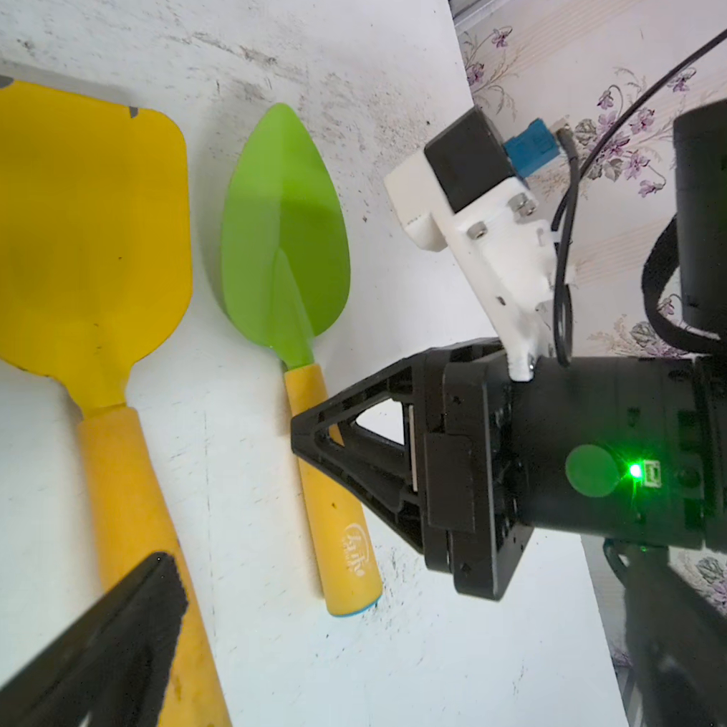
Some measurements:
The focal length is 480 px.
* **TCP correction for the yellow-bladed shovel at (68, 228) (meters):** left 0.112 / up 0.037
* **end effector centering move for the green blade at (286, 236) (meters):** left 0.061 / up 0.010
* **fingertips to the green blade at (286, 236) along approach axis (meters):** 0.160
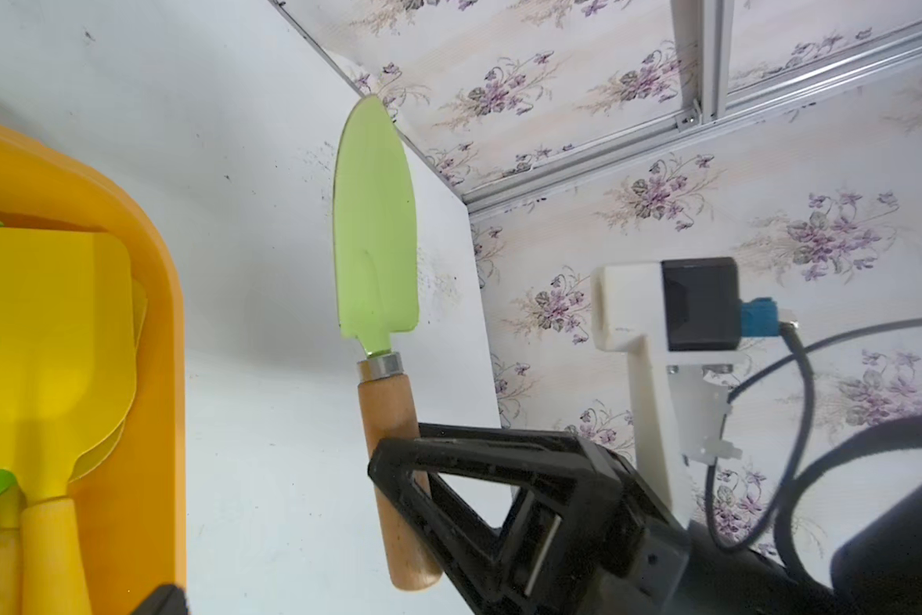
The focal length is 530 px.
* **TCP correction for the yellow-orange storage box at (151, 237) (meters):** left 0.112 / up 0.010
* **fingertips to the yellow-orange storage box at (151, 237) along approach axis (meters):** 0.158
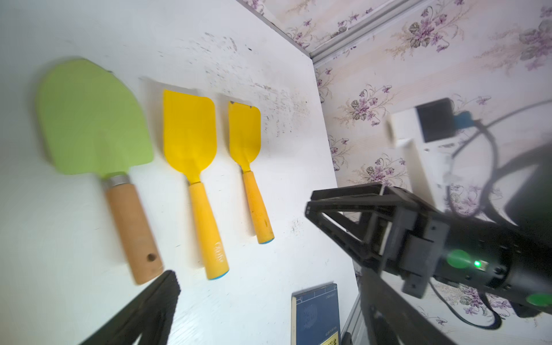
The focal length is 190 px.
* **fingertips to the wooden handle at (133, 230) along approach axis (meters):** 0.064
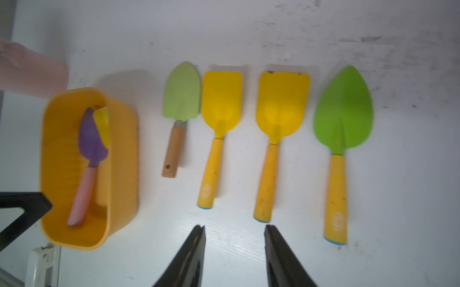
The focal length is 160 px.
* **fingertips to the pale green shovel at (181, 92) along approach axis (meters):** 0.230
